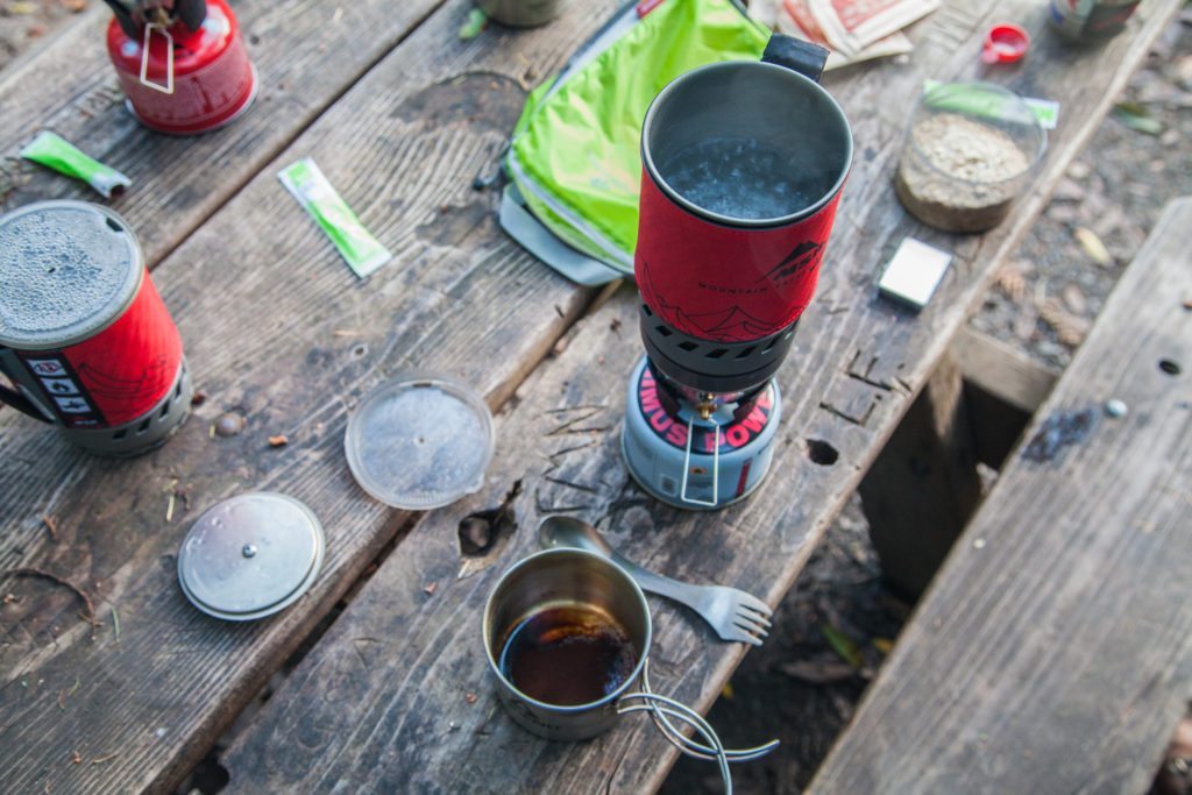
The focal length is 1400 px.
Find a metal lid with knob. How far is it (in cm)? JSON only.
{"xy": [250, 555], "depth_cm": 86.9}
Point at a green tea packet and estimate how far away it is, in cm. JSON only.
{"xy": [993, 105], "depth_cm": 103.6}
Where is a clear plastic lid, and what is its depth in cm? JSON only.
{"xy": [419, 442], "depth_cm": 91.6}
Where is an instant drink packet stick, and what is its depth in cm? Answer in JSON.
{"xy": [334, 217], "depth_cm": 99.2}
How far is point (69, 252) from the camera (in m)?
0.830
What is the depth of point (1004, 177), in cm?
98.4
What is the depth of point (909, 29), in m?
1.086
